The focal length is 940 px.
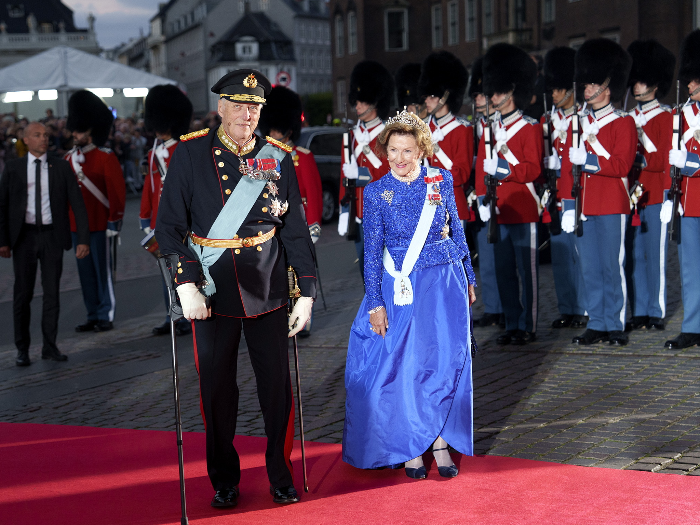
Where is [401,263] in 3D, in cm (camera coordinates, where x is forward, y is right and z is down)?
(477, 26, 0)

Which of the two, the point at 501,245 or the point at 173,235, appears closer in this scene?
the point at 173,235

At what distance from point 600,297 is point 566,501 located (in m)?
3.55

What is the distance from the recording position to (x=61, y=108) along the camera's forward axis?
26031mm

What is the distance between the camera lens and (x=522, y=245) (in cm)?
779

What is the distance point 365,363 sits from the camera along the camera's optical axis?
474 cm

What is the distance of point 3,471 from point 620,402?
11.9 ft

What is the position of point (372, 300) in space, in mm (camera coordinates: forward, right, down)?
(4715, 112, 191)

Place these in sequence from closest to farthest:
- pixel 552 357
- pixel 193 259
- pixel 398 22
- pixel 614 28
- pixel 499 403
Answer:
pixel 193 259 → pixel 499 403 → pixel 552 357 → pixel 614 28 → pixel 398 22

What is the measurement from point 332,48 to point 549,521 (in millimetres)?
51565

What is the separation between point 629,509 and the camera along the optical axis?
13.5 feet

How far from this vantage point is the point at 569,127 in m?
7.85

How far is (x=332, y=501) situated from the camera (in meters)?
4.34

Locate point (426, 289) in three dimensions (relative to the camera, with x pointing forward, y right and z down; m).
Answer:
(4.72, 0.38, 0.13)

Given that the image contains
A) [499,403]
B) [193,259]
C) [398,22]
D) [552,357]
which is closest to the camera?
[193,259]

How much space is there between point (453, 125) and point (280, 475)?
175 inches

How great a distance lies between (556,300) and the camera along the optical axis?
31.3 feet

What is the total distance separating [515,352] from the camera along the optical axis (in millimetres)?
7438

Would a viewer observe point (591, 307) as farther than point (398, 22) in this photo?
No

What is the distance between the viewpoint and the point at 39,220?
7742 mm

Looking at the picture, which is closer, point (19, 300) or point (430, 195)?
point (430, 195)

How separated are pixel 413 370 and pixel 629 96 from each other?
12834 millimetres

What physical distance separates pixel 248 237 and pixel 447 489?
4.98 feet
